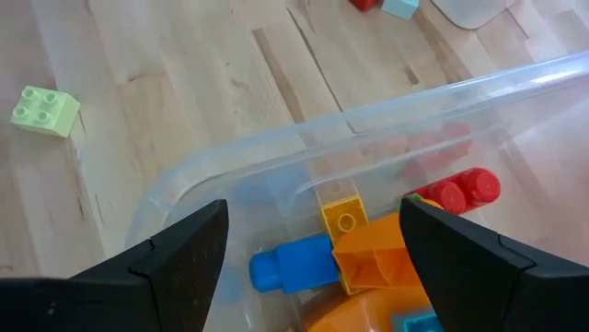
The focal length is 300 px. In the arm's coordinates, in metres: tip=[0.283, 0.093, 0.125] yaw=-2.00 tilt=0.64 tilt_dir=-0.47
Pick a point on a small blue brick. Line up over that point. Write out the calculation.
Small blue brick: at (295, 267)
Spot straight below the gripper: (301, 235)
Offset right in the image ~ -0.006 m
Offset up in the image ~ -0.024 m
Image right, in the arm's axes = (cos(yaw), sin(yaw)) = (cos(-2.00), sin(-2.00)) = (-0.416, -0.909)
Image up, in the arm's axes = (-sin(yaw), cos(yaw)) = (0.909, -0.416)
Move = offset right * image right + offset up * image up = -0.006 * (-0.416, -0.909) + (-0.024) * (0.909, -0.416) = (-0.019, 0.015) m
New position = tip + move = (0.283, 0.093) + (-0.019, 0.015) = (0.264, 0.108) m
Distance to move = sqrt((-0.019)**2 + 0.015**2) = 0.024 m
Lined up before moving (within 0.02 m)? 0.024 >= 0.02, so no
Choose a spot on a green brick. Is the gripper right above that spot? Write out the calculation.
Green brick: at (46, 111)
Spot straight below the gripper: (301, 235)
Offset right in the image ~ -0.199 m
Offset up in the image ~ 0.091 m
Image right, in the arm's axes = (cos(yaw), sin(yaw)) = (cos(-2.00), sin(-2.00)) = (-0.416, -0.909)
Image up, in the arm's axes = (-sin(yaw), cos(yaw)) = (0.909, -0.416)
Move = offset right * image right + offset up * image up = -0.199 * (-0.416, -0.909) + 0.091 * (0.909, -0.416) = (0.166, 0.143) m
New position = tip + move = (0.283, 0.093) + (0.166, 0.143) = (0.449, 0.236) m
Distance to move = sqrt(0.166**2 + 0.143**2) = 0.219 m
Lined up (within 0.02 m)? 0.219 >= 0.02, so no
